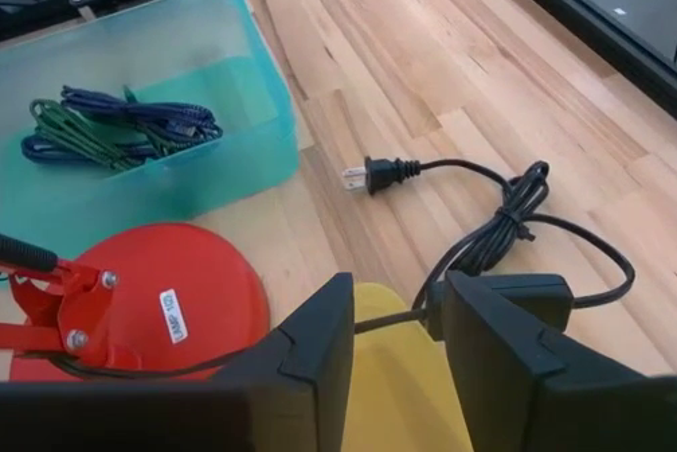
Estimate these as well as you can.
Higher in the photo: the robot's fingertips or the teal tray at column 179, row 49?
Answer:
the teal tray at column 179, row 49
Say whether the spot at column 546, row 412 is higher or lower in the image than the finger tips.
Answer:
lower
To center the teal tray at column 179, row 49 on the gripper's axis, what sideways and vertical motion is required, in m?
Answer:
left by 0.176 m; up by 0.059 m
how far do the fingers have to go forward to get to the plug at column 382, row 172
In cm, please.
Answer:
about 19.3 cm
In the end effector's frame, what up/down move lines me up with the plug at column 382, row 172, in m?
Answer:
down by 0.022 m
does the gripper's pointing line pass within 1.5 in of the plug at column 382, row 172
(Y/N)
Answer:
Y
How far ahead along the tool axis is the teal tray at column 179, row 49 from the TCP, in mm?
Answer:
about 330 mm
